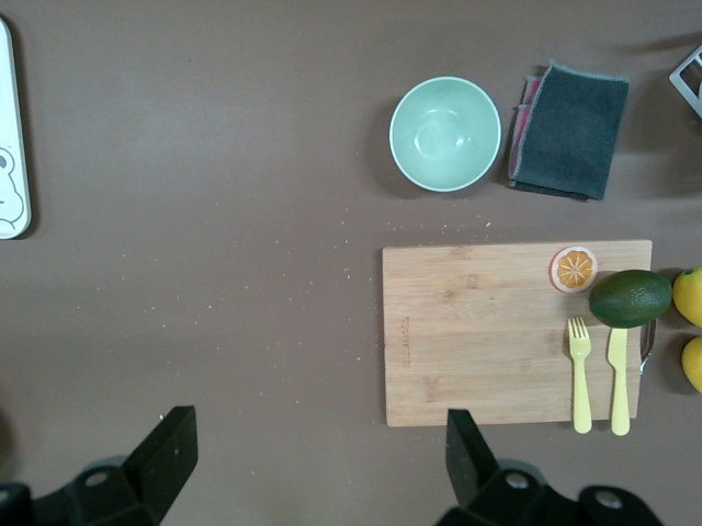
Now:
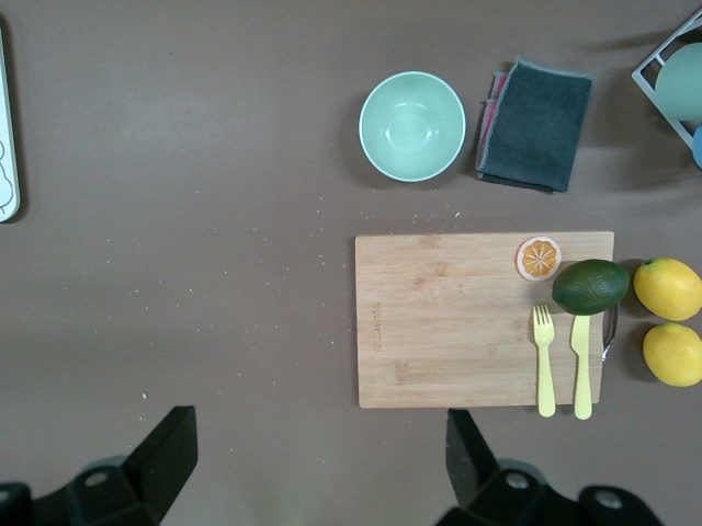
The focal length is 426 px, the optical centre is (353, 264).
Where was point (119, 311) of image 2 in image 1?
[134, 329]
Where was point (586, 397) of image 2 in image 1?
[623, 412]
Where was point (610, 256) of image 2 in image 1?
[648, 266]
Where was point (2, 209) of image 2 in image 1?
[12, 225]
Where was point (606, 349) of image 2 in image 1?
[643, 361]
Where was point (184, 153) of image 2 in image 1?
[203, 164]
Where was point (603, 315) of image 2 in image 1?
[642, 326]
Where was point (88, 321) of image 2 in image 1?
[102, 340]
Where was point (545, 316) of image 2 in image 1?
[581, 328]
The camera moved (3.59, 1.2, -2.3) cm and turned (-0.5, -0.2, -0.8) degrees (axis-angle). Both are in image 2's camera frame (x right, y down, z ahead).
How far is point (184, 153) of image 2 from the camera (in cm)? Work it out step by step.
Same point in image 1: (203, 164)
Lens distortion: small
Without the rotation = (203, 164) rotated by (0.5, 0.2, 0.8) degrees = (206, 158)
Disparity in x = 206 − 184 = 22 px
Pixels from centre = 206 − 353 = -147 px
Depth = (focal length × move right − pixels from centre × move ahead) / disparity = (426 × 3.59 − (-147) × (-2.3)) / 22 = (1529.34 − 338.1) / 22 = 1191.24 / 22 = 54.1 cm
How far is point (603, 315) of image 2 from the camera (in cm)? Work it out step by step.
Same point in image 1: (642, 326)
Lens distortion: small
Without the rotation = (642, 326) rotated by (0.5, 0.2, 0.8) degrees = (643, 326)
Disparity in x = 643 − 603 = 40 px
Pixels from centre = 643 − 353 = 290 px
Depth = (focal length × move right − pixels from centre × move ahead) / disparity = (426 × 3.59 − 290 × (-2.3)) / 40 = (1529.34 − (-667)) / 40 = 2196.34 / 40 = 54.9 cm
